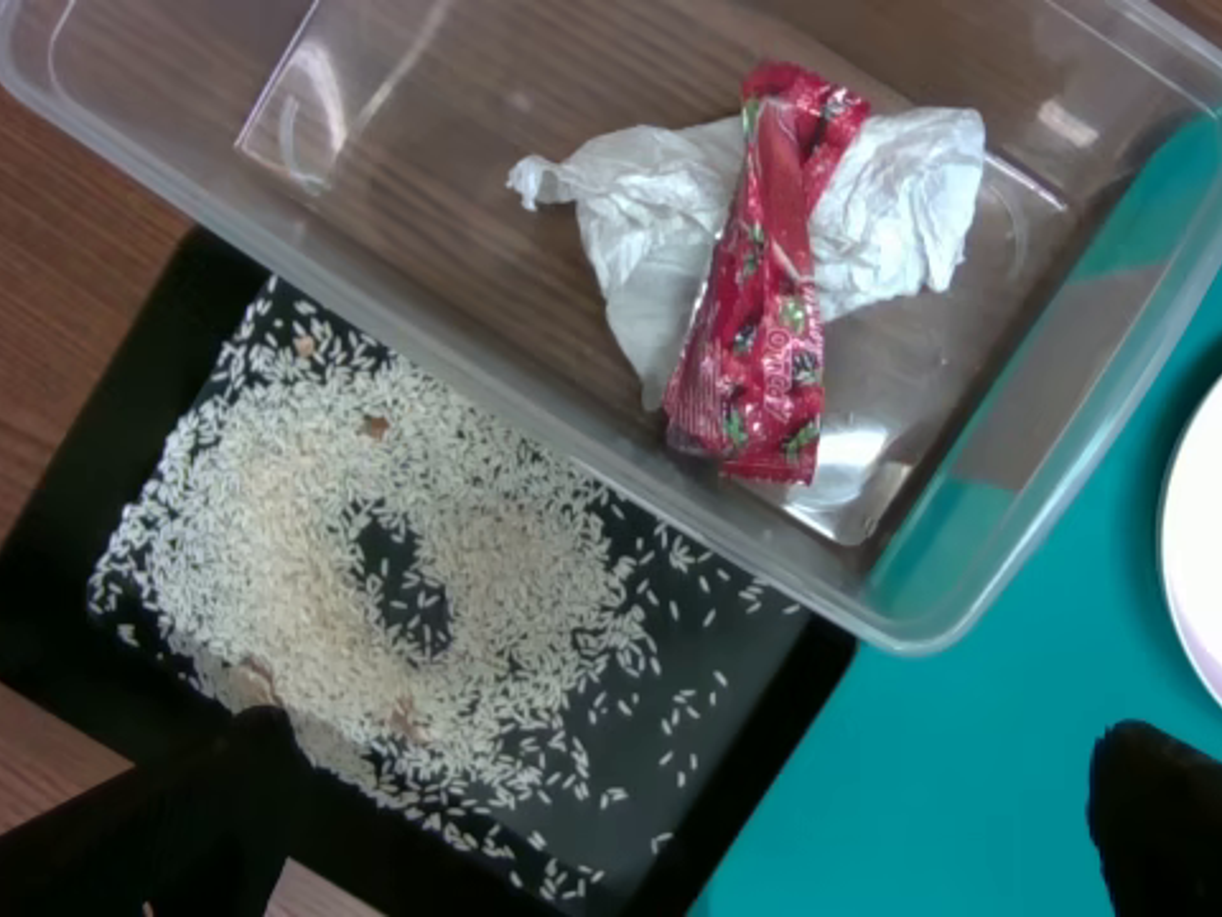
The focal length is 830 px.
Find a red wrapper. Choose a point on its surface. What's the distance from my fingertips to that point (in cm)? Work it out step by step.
Where the fingertips would meet: pixel (693, 755), depth ≈ 9.5 cm
Red wrapper: pixel (744, 383), depth ≈ 26.8 cm
Ahead = object depth - fingertip depth = 26.8 - 9.5 = 17.3 cm
Right of the fingertips ≈ 1.5 cm
Down from the fingertips ≈ -5.9 cm
Distance = √(ahead² + right² + down²) = √(17.3² + 1.5² + (-5.9)²) = 18.3 cm
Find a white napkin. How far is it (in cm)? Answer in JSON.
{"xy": [650, 179], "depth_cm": 26.0}
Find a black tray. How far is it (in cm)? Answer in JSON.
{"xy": [54, 653], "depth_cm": 30.8}
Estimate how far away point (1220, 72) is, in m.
0.22
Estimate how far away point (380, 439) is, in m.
0.32
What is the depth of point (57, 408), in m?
0.32
